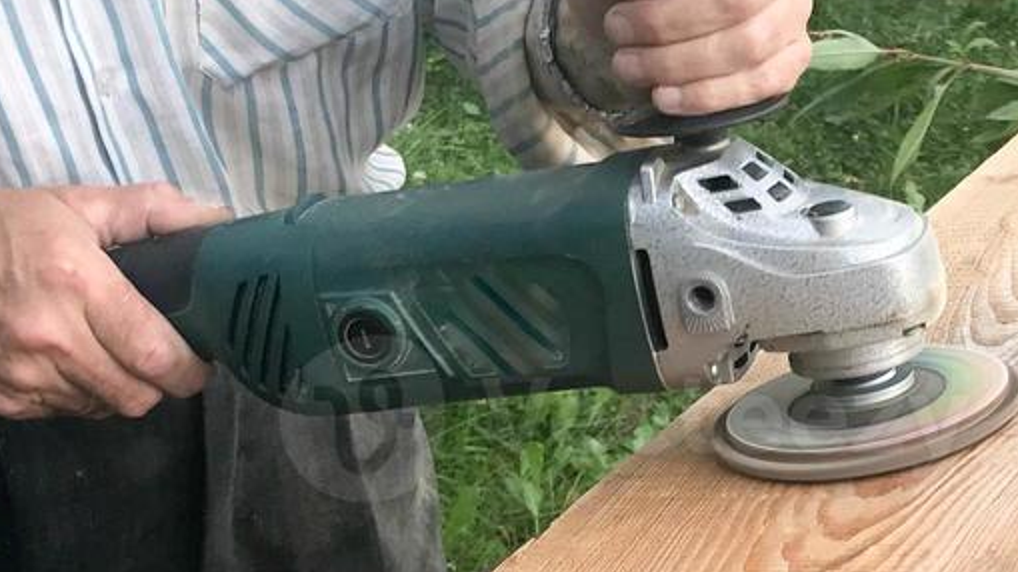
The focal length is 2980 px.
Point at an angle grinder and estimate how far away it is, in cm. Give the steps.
Pixel: (609, 271)
Opposite edges: (123, 249), (1009, 365)
Apparent size = sqrt((1009 - 123)**2 + (365 - 249)**2) = 894 px
Actual size ~ 34.4 cm
Depth = focal length * actual size / apparent size = 2980 * 34.4 / 894 = 114.7 cm
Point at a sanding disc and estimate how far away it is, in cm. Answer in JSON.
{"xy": [871, 421], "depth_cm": 120.4}
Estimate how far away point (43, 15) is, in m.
1.209
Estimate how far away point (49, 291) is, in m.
1.140
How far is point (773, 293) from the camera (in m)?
1.129
